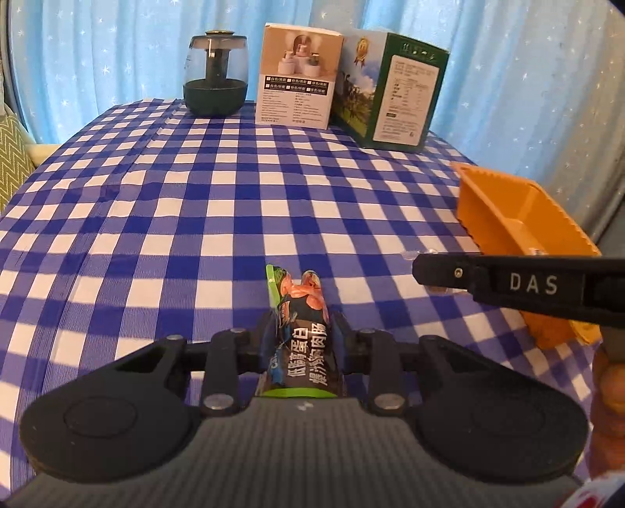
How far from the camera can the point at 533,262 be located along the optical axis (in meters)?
0.073

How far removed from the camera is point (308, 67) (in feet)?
1.402

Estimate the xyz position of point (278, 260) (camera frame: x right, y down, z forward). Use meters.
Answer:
(-0.022, 0.012, 0.249)

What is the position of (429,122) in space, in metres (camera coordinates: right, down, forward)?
(0.223, -0.221, 0.450)

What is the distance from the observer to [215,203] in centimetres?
29.6

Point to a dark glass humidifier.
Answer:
[216,74]

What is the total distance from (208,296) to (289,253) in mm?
83

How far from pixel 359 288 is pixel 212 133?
13.85 inches

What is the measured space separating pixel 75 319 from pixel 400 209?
354 mm

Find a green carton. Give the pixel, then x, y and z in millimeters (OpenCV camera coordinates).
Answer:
[395,90], at (144, -249, 399)

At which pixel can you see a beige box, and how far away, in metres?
(299,74), 0.435 metres

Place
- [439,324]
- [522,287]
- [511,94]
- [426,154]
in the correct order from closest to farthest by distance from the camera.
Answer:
[522,287]
[439,324]
[426,154]
[511,94]

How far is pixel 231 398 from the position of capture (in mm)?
61

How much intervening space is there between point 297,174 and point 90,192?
0.261 m

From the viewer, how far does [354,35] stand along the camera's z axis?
1.373 ft

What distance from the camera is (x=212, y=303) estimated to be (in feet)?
0.678

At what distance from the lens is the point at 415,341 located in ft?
0.677

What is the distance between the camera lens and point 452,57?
0.633 metres

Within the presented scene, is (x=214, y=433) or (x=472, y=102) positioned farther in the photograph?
(x=472, y=102)

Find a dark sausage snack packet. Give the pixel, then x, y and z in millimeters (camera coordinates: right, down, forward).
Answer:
[303, 344], at (0, 45, 131)
